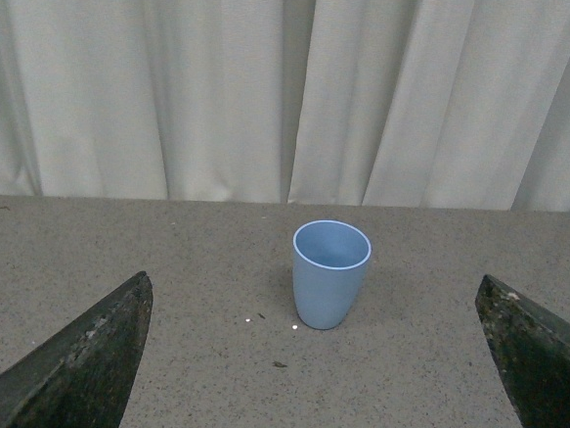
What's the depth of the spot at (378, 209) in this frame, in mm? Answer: 658 mm
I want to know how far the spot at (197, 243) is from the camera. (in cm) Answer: 54.7 cm
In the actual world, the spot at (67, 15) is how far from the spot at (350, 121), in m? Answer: 0.400 m
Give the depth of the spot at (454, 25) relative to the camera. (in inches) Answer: 19.9 in
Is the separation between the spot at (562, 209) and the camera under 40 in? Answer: Yes
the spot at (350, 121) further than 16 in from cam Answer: Yes
